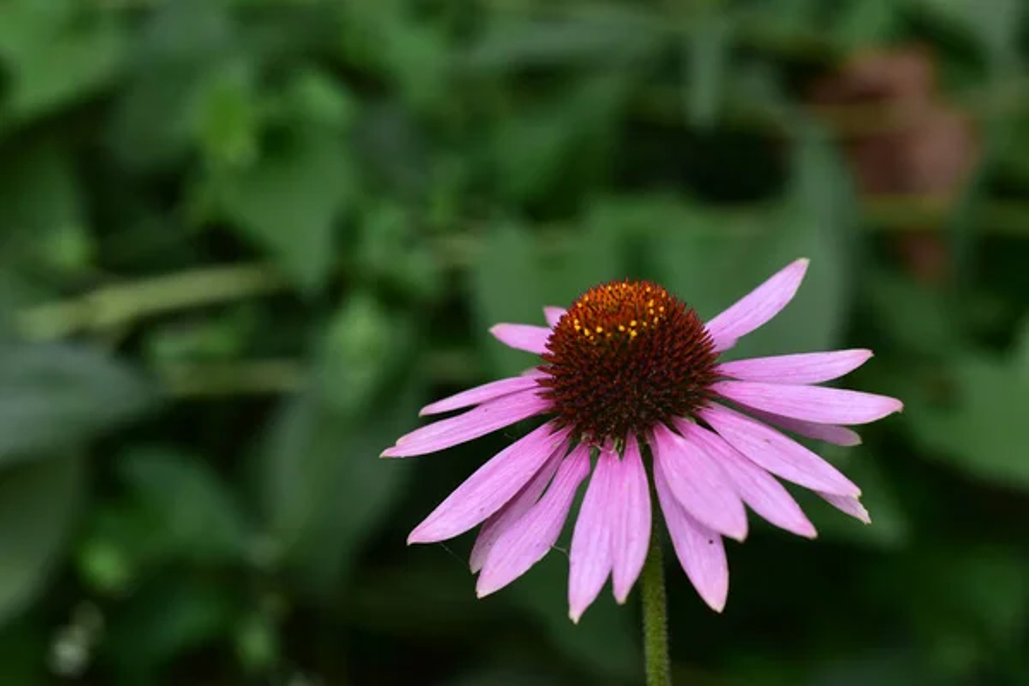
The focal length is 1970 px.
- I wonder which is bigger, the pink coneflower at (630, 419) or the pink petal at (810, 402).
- the pink coneflower
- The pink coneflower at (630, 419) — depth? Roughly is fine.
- 39 centimetres
